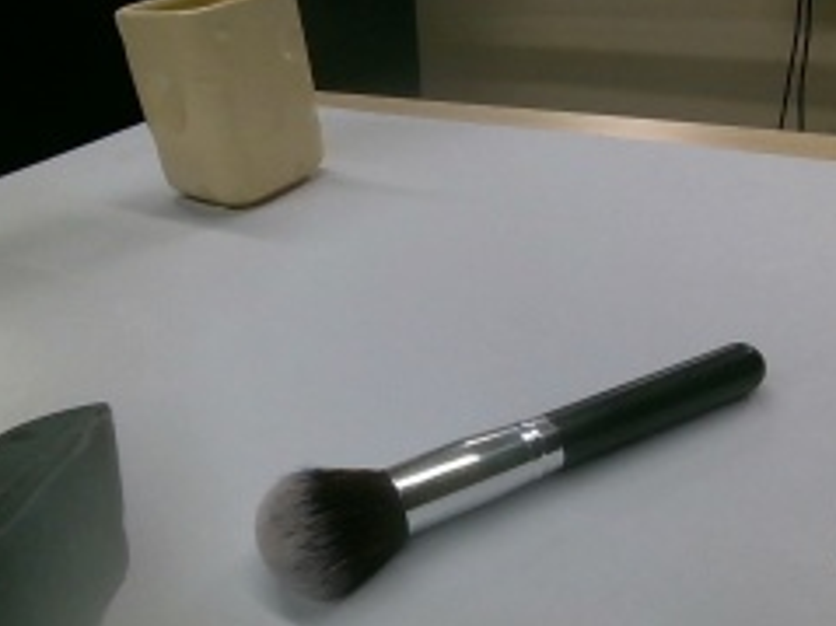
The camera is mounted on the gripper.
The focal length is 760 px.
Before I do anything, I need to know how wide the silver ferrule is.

0.019 m.

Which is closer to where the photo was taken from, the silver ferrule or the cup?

The silver ferrule.

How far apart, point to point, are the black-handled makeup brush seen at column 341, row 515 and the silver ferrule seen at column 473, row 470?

0.040 m.

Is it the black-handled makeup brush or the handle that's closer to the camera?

The black-handled makeup brush.

